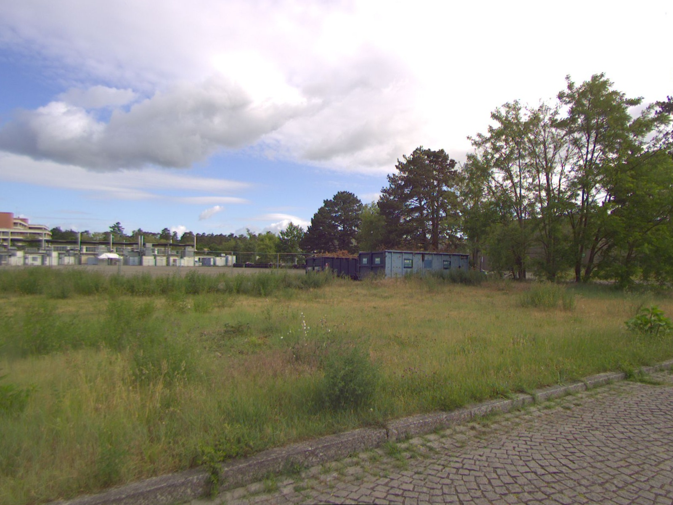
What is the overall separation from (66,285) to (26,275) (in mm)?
1881

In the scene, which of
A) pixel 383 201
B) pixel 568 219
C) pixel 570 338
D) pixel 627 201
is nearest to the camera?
pixel 570 338

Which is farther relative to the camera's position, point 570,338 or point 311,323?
point 311,323

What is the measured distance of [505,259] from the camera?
2316 cm

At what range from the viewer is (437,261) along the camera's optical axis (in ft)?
78.2

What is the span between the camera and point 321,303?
13.0m

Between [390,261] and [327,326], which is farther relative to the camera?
[390,261]

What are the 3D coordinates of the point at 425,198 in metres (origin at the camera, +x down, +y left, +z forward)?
(-7.52, -13.01, 60.07)

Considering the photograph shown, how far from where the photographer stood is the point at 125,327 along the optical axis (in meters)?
7.69

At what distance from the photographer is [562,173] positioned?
22698 mm

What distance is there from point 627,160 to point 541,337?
15775 mm

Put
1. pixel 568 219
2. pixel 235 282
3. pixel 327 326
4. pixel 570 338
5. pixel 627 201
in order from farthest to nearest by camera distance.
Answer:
pixel 568 219
pixel 627 201
pixel 235 282
pixel 327 326
pixel 570 338

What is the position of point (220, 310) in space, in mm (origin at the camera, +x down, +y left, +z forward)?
(1529, 3189, 11533)

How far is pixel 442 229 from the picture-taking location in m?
60.6

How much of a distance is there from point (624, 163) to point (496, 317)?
1364cm

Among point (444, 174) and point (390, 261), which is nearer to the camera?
point (390, 261)

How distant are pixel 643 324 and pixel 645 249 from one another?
33.7ft

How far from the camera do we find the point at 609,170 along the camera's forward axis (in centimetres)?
1998

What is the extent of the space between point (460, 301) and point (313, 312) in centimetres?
558

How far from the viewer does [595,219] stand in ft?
56.2

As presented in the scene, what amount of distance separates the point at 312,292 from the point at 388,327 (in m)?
6.65

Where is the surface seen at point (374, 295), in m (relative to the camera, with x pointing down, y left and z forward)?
(1.51, -1.40, 15.10)

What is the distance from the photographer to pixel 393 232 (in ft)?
192
